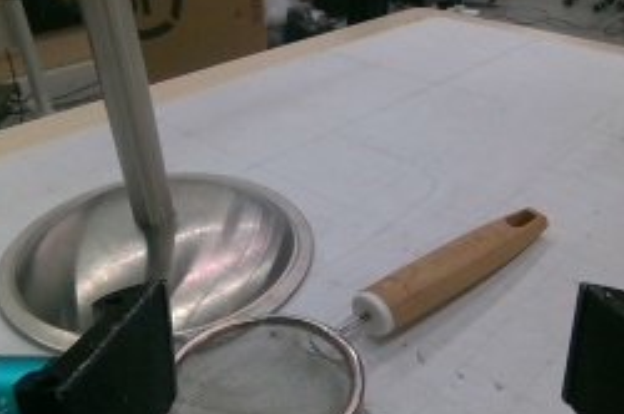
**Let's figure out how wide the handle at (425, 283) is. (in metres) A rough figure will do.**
0.02 m

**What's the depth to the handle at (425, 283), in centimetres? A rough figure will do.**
22 cm

